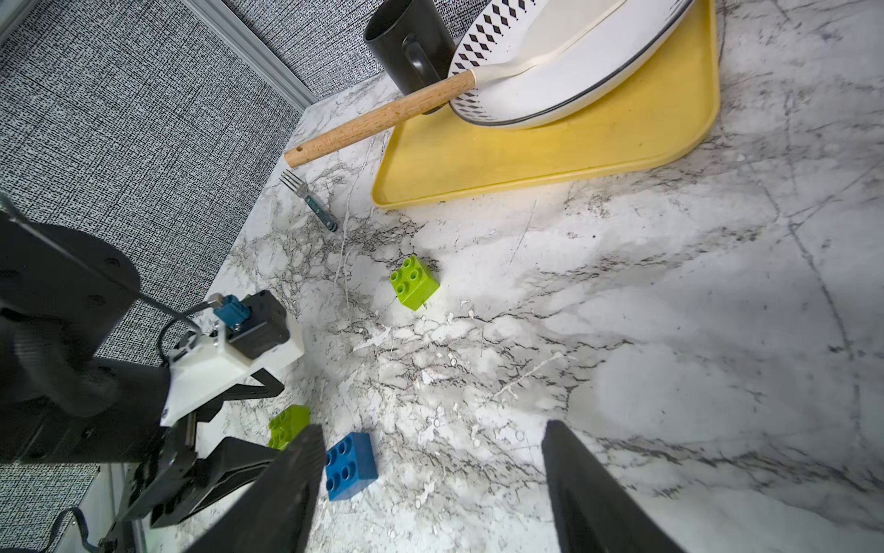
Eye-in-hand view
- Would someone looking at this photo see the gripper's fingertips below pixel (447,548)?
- no
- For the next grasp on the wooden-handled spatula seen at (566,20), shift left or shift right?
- right
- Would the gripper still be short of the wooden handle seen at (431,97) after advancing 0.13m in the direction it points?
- yes
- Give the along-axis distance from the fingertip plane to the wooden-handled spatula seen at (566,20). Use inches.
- 11.5in
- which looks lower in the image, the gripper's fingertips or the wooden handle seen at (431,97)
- the gripper's fingertips
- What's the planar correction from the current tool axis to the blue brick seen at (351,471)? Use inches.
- left 2.3in / down 5.4in
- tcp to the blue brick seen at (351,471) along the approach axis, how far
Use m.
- 0.078m
